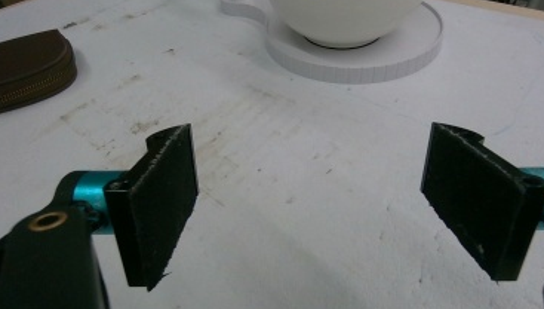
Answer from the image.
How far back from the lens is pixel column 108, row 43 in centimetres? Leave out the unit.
35.7
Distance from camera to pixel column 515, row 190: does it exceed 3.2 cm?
Yes
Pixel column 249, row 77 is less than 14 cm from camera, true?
No
